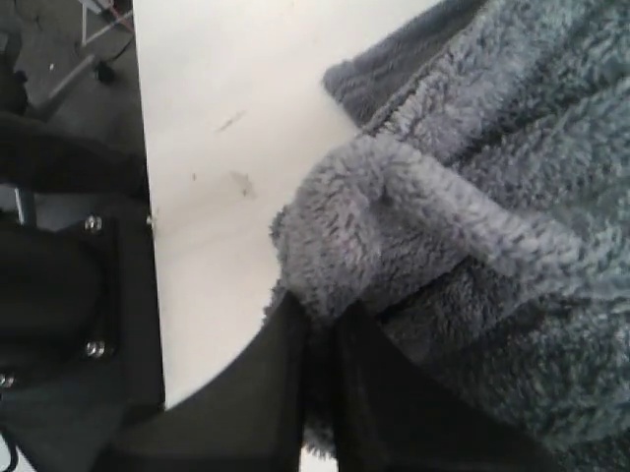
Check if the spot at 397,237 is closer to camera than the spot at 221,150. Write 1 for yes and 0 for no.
1

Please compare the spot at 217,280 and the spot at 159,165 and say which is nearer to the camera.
Closer: the spot at 217,280

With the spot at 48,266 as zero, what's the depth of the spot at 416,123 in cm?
Something like -8.0 cm.

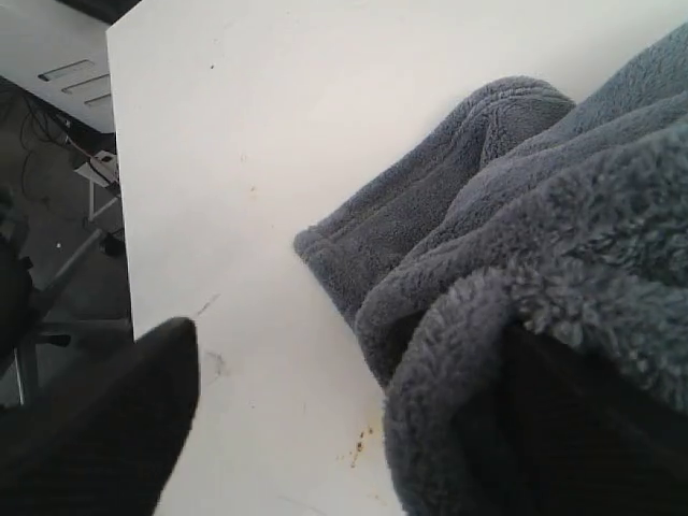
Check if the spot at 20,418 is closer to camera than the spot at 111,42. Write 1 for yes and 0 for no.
1

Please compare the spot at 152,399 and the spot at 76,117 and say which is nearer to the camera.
Closer: the spot at 152,399

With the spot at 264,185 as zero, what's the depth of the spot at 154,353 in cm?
Something like -26.4 cm.

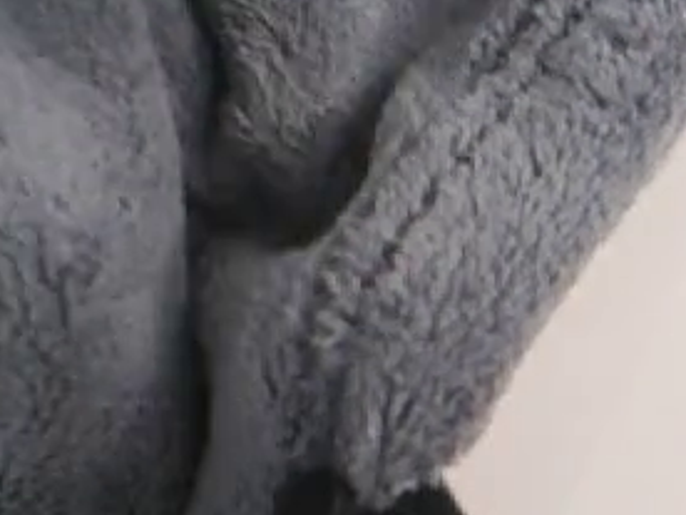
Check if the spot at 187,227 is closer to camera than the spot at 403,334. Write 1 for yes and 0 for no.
0

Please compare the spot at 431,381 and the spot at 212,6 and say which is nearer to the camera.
Closer: the spot at 431,381

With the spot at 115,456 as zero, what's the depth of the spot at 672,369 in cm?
Something like 5.2 cm.

